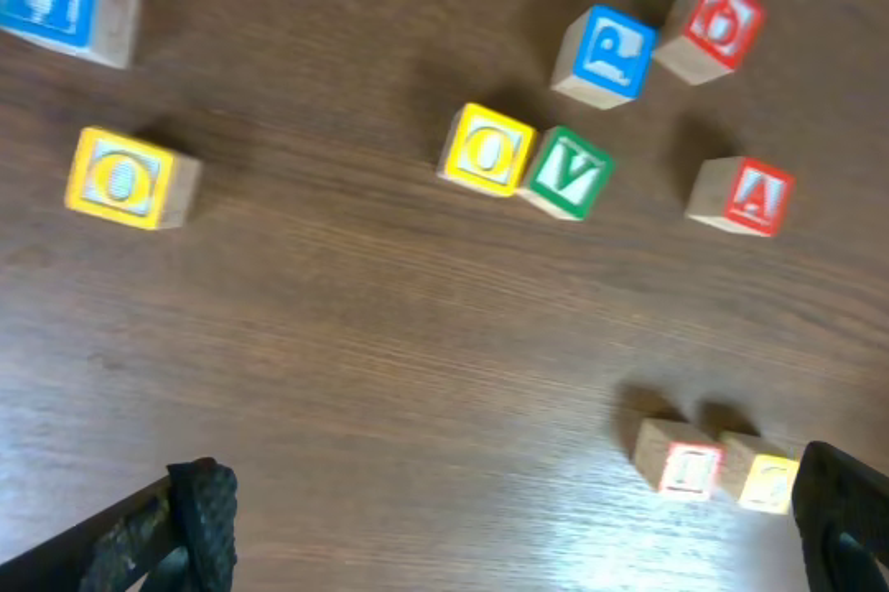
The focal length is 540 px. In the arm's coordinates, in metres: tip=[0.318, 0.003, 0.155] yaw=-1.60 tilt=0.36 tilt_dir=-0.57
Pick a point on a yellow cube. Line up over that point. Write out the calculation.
Yellow cube: at (489, 148)
Spot straight below the gripper: (428, 316)
Error right in the image ≈ 0.023 m
Error up in the image ≈ 0.076 m
Image right, in the arm's axes = (cos(yaw), sin(yaw)) = (cos(-1.60), sin(-1.60)) = (-0.029, -1.000)
Image up, in the arm's axes = (-sin(yaw), cos(yaw)) = (1.000, -0.029)
Move = error right × image right + error up × image up = 0.023 × (-0.029, -1.000) + 0.076 × (1.000, -0.029) = (0.075, -0.025) m
New position = tip + move = (0.318, 0.003) + (0.075, -0.025) = (0.393, -0.022) m
Distance to move = √(0.075² + (-0.025)²) = 0.079 m
Lined up to begin with (within 0.02 m)? 0.079 ≥ 0.02, so no
